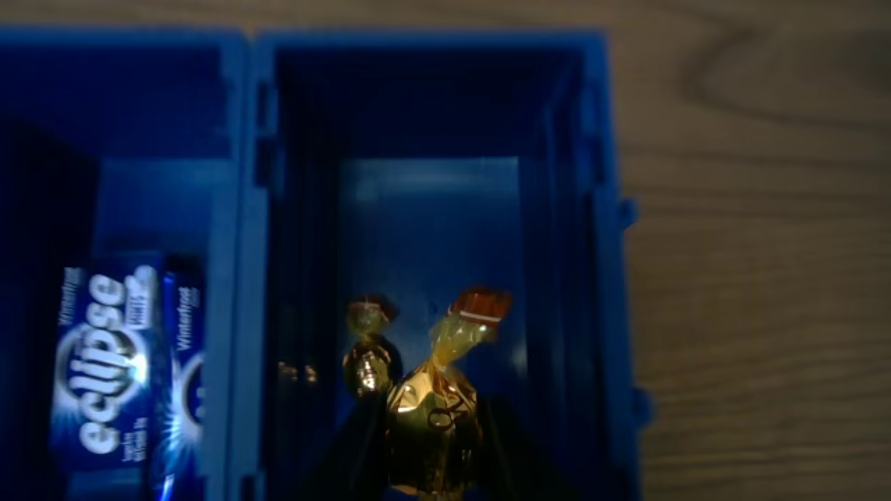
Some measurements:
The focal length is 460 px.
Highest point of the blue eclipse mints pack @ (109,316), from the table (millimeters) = 28
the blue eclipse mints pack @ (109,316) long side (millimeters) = 75
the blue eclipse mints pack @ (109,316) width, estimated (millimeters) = 33
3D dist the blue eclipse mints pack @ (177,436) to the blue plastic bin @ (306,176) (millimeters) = 99
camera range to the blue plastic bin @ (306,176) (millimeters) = 155
